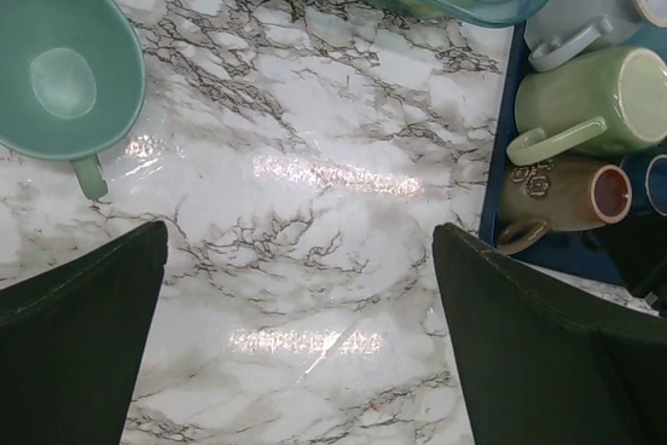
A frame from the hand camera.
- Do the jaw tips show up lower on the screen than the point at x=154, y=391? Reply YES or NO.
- NO.
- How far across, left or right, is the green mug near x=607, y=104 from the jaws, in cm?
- My estimate is 21.6 cm to the right.
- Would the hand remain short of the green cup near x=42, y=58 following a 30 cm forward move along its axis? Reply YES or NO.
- NO
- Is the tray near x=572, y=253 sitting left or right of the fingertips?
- Right, judging by the image.
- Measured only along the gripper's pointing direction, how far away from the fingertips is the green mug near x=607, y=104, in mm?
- 176 mm or so.
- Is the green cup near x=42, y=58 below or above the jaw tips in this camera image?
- The green cup near x=42, y=58 appears above the jaw tips in the camera image.
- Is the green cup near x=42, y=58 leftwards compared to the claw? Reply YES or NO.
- YES
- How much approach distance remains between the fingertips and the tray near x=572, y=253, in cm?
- 14.3 cm.
